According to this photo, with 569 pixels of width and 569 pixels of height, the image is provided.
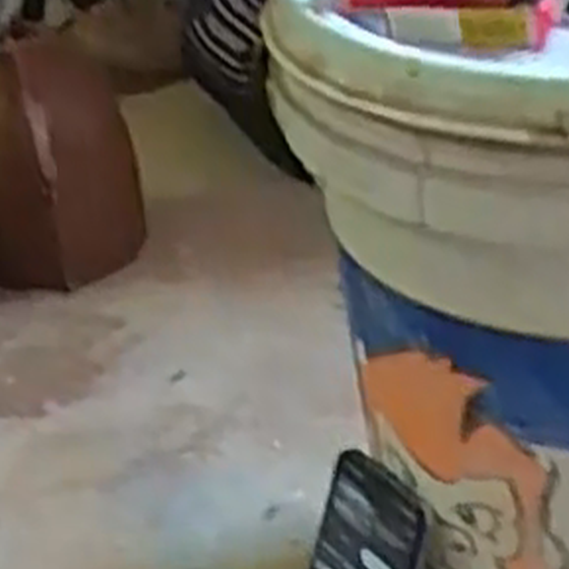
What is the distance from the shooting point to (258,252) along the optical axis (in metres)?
1.174

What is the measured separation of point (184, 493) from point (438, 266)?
404 millimetres

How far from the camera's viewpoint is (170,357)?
3.340 ft

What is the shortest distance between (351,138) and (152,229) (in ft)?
2.349

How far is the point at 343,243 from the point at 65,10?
0.995 m

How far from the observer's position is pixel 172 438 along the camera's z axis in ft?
2.996

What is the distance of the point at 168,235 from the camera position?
3.935ft

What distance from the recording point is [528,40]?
510 millimetres

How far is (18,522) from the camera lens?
847 mm

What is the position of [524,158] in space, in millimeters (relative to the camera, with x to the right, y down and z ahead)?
(85, -45, 451)

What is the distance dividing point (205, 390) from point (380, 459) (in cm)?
36.2

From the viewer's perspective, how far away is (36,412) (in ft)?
3.147

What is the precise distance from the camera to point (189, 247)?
120.6 centimetres

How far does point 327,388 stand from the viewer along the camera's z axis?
0.973m

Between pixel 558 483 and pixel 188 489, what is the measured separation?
0.387 meters

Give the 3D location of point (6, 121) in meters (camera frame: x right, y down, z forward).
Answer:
(-0.232, -0.137, 1.129)

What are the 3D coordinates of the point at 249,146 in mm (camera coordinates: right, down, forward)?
(-33, -133, 1271)
